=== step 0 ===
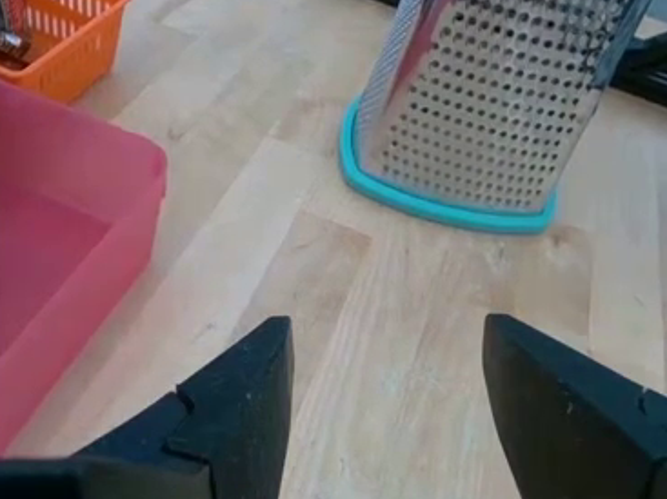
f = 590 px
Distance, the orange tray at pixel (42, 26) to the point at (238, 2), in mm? Around 167 mm.
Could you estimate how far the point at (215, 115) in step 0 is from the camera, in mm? 405 mm or so.
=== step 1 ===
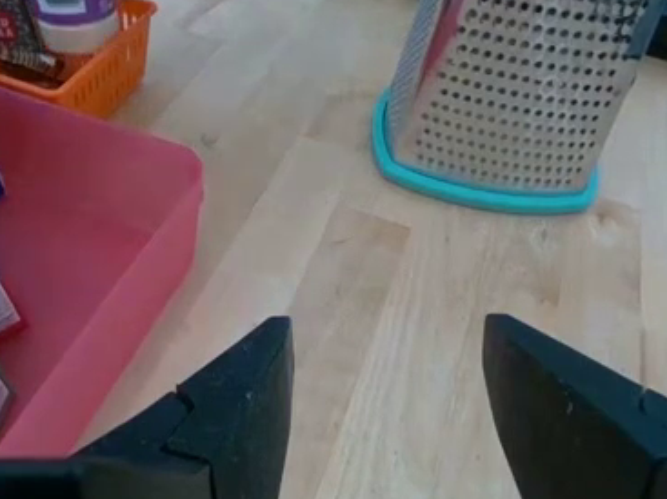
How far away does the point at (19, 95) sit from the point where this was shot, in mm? Around 294 mm.
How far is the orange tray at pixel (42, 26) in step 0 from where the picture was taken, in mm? It's roughly 402 mm from the lens.
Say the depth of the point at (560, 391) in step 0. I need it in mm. It's roughly 77 mm from the lens.
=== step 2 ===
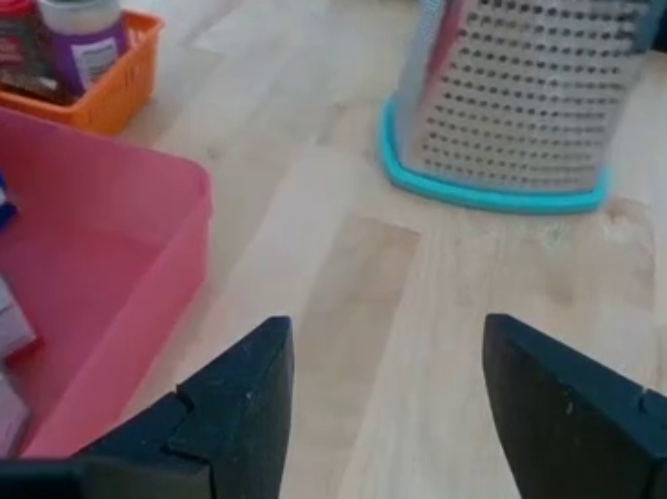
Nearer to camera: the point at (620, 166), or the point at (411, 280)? Closer: the point at (411, 280)
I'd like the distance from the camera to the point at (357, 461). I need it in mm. Depth: 270 mm.
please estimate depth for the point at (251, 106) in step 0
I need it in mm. 420 mm, roughly.
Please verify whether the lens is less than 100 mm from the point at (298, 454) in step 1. No
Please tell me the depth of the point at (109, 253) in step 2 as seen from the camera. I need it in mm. Depth: 335 mm.
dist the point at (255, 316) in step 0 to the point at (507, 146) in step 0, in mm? I get 178 mm.
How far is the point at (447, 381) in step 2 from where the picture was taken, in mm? The point at (447, 381) in step 2 sits about 298 mm away.
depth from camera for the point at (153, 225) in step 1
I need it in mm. It's 331 mm away.
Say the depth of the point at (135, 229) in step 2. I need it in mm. It's about 336 mm away.
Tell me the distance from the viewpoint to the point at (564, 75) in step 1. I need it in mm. The depth is 317 mm.
